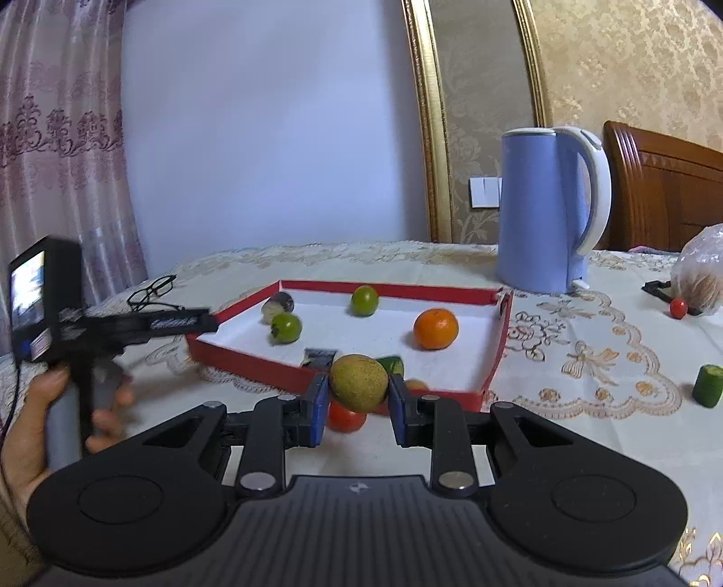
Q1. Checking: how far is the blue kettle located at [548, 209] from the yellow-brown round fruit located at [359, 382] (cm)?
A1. 39.4 centimetres

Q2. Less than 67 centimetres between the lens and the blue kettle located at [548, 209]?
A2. yes

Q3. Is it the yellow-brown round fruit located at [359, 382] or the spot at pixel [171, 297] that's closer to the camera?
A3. the yellow-brown round fruit located at [359, 382]

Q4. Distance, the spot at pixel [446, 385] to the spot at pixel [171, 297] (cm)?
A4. 55.8 centimetres

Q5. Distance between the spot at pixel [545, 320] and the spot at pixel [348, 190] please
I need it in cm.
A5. 85.8 centimetres

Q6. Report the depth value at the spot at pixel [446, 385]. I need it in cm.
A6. 27.0 centimetres

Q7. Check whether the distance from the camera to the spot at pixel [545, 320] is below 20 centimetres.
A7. no

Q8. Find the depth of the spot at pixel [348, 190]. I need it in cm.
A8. 107.2 centimetres

